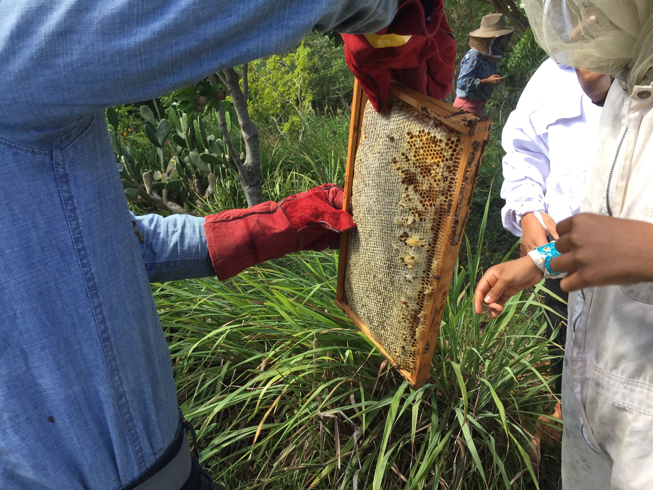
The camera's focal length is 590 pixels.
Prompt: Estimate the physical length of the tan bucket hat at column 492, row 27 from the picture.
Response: 0.34 m

